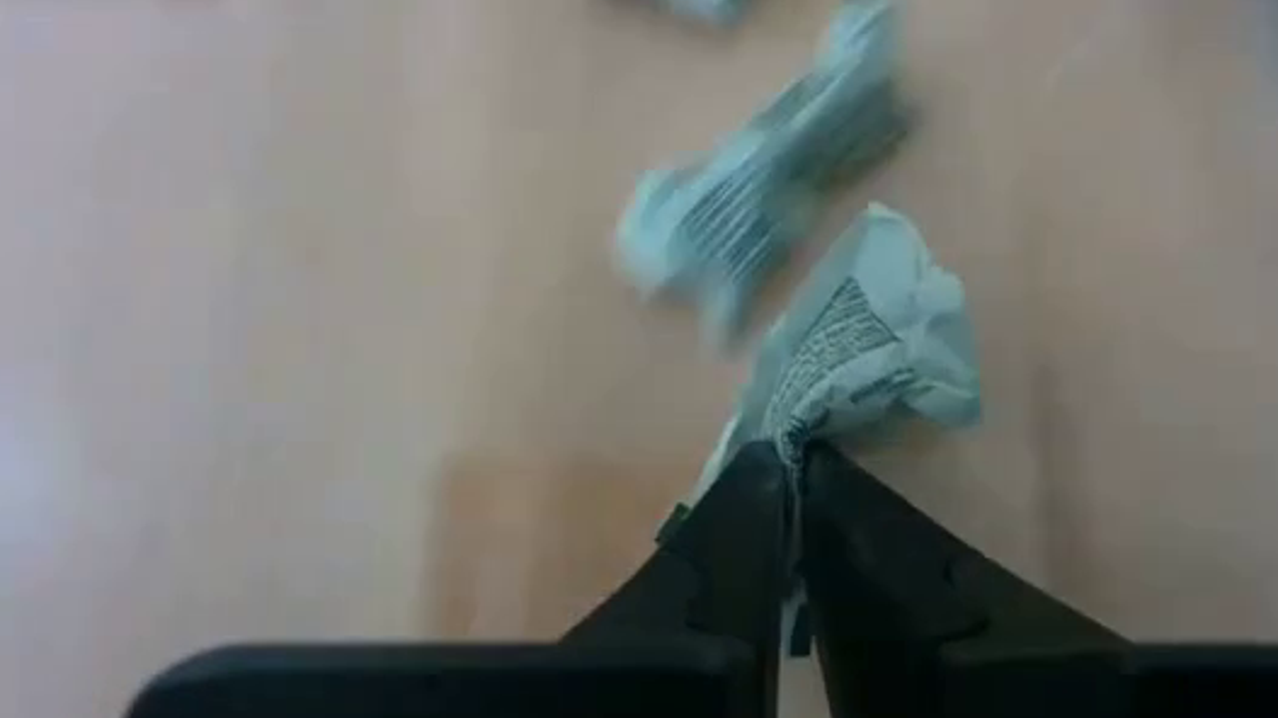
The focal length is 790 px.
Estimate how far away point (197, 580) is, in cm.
11.3
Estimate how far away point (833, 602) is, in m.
0.083
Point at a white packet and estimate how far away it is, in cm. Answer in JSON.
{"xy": [716, 221], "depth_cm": 10.7}
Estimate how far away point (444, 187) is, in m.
0.124
